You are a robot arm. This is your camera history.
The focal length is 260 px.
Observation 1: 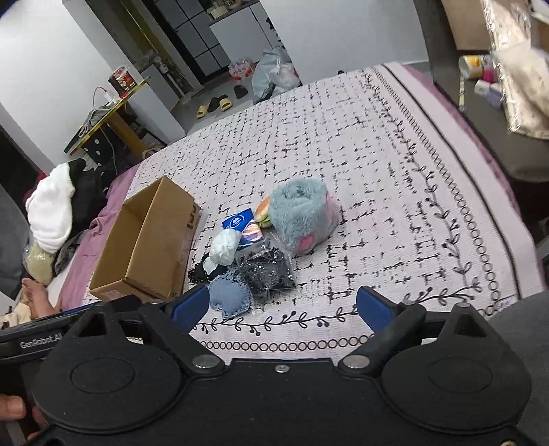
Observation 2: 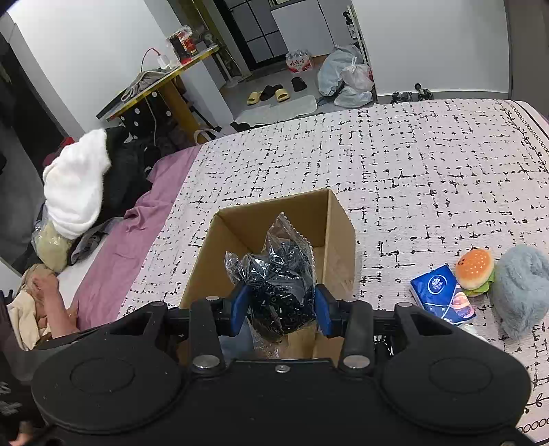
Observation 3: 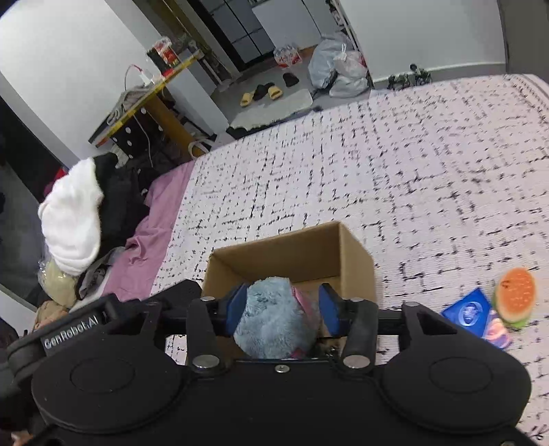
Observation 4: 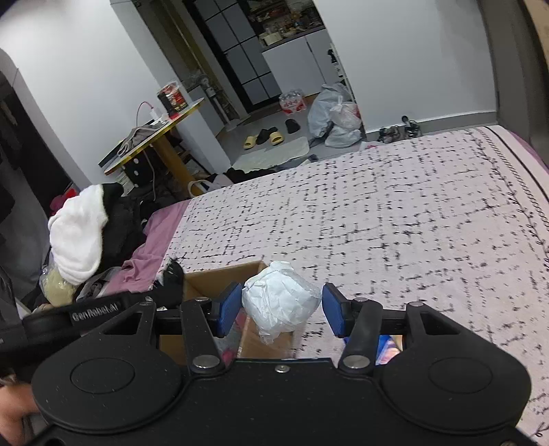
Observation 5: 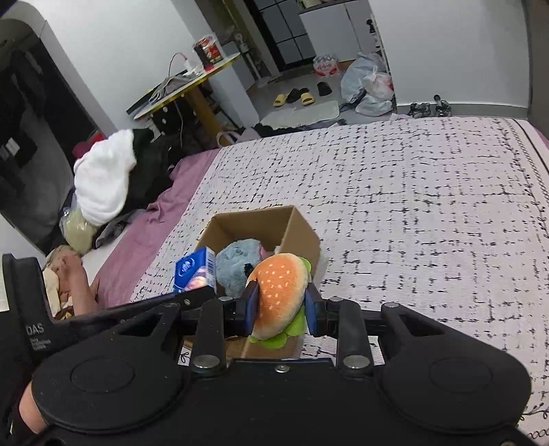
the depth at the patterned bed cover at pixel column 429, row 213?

35.4 centimetres.

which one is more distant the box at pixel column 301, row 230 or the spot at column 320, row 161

The spot at column 320, row 161.

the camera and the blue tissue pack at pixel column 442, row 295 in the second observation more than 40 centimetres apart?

No.

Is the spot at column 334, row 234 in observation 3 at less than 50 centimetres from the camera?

Yes.

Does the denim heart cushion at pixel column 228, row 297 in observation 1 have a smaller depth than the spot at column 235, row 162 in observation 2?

Yes.

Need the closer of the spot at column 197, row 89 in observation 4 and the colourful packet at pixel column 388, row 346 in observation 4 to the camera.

The colourful packet at pixel column 388, row 346 in observation 4.

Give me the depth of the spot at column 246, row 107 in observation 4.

319.6 centimetres.

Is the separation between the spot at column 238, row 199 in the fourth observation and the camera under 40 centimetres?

No.

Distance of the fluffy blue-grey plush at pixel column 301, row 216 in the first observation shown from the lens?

28.3 centimetres.

